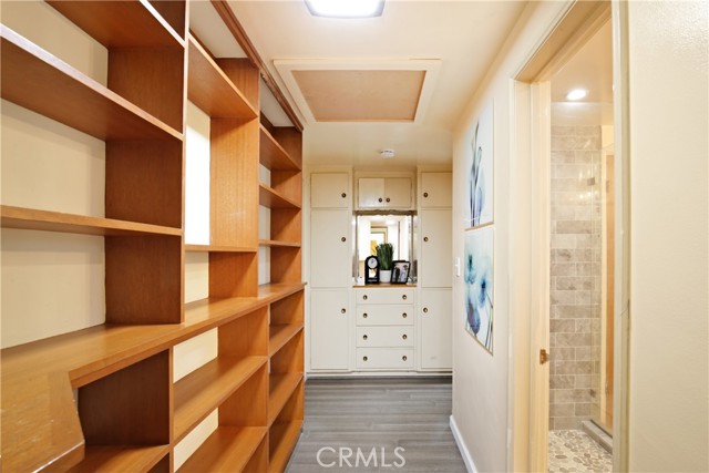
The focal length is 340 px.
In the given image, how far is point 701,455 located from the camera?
1.96 feet

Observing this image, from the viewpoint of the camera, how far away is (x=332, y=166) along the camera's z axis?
12.8ft

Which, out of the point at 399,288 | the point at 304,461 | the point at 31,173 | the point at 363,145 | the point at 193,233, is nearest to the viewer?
the point at 31,173

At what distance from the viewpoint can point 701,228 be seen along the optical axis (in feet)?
1.99

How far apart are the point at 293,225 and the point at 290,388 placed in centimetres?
119

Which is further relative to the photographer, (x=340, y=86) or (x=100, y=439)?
(x=340, y=86)

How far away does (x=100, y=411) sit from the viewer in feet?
2.93

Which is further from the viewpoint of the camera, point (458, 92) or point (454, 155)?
point (454, 155)

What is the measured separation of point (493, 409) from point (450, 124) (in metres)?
1.92

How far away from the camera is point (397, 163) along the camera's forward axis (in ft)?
12.4

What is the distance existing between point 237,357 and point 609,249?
7.89ft

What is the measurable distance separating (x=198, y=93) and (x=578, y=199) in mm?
2551

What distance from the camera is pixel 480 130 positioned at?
195cm

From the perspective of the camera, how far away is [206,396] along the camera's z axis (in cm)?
127

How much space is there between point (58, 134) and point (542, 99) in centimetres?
170

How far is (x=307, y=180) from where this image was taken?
3.91 metres

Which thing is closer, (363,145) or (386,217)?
(363,145)

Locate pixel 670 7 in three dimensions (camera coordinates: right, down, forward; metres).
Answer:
(0.63, -0.45, 0.67)

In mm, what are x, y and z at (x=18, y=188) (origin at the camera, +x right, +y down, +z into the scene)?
(-738, -105, 746)

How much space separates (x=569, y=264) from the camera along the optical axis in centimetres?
249

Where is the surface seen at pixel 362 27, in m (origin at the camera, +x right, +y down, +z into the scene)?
(0.04, -0.89, 1.44)

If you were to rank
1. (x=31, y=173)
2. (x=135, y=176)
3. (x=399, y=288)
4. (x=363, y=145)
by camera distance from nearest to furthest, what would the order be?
(x=31, y=173) → (x=135, y=176) → (x=363, y=145) → (x=399, y=288)

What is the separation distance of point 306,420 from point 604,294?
253 centimetres
